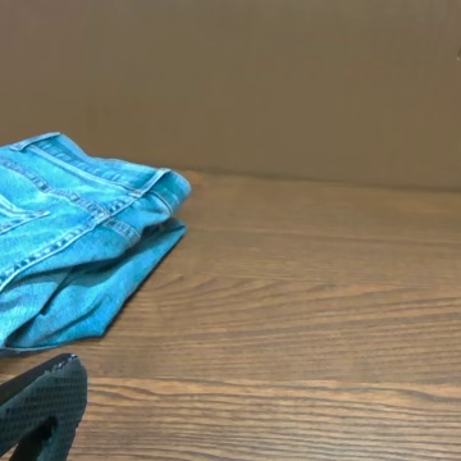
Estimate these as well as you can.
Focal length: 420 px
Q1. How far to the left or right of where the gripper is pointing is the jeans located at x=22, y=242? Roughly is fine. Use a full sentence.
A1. The TCP must translate sideways to align with the jeans located at x=22, y=242, by 0.20 meters to the left.

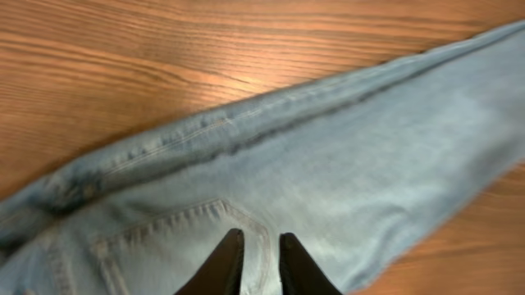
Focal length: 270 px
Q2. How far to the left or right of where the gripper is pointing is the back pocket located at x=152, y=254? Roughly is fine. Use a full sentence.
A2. The TCP must translate sideways to align with the back pocket located at x=152, y=254, by 0.11 meters to the left.

